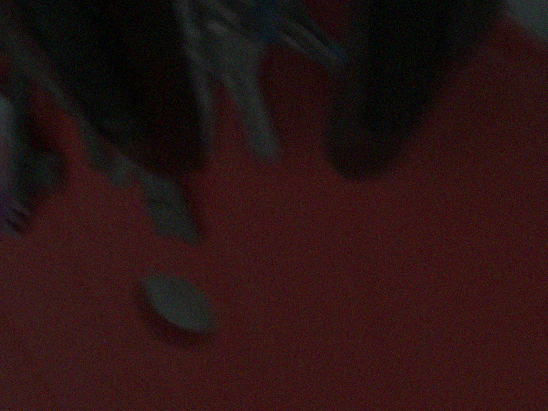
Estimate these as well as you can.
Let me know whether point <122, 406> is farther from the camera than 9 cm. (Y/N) Y
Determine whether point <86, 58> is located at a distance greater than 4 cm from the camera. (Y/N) Y
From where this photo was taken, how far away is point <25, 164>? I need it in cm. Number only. 14.8
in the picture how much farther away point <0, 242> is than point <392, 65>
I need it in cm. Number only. 11.6
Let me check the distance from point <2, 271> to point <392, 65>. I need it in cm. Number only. 17.5
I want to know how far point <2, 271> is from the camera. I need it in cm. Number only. 18.4
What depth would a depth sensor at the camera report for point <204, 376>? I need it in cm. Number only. 18.4
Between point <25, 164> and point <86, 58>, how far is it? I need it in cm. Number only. 10.3
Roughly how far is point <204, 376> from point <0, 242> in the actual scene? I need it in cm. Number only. 8.9
